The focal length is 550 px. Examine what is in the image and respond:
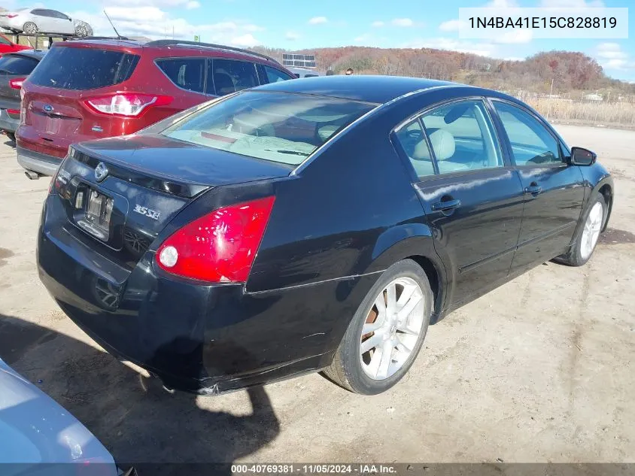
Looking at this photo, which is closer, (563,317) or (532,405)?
(532,405)

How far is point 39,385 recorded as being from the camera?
2.81 meters

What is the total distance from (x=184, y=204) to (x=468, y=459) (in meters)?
1.69

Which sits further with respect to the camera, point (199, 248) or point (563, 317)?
point (563, 317)

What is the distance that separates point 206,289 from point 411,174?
1276 millimetres

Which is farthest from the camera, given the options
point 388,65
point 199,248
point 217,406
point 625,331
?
point 388,65

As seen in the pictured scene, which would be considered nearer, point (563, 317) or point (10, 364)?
point (10, 364)

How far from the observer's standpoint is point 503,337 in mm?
3673

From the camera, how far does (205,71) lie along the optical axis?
6.29 meters

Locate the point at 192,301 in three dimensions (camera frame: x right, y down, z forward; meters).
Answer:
(-0.47, 0.24, 2.09)

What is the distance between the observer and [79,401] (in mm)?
2706

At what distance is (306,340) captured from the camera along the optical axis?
2408 mm

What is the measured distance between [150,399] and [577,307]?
3.20 metres

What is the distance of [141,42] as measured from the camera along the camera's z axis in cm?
597

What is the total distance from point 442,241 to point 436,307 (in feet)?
1.50

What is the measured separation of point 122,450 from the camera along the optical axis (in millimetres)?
2417

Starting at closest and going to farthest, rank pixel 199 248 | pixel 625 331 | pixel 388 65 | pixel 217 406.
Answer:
pixel 199 248 → pixel 217 406 → pixel 625 331 → pixel 388 65

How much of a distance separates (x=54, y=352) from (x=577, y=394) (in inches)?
116

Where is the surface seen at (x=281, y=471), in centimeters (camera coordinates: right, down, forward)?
(-15, 100, 236)

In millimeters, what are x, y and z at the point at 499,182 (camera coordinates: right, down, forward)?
(1125, -345, 3409)

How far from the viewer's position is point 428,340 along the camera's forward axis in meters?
3.58

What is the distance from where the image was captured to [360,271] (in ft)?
8.20

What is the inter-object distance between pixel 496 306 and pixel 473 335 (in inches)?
22.6
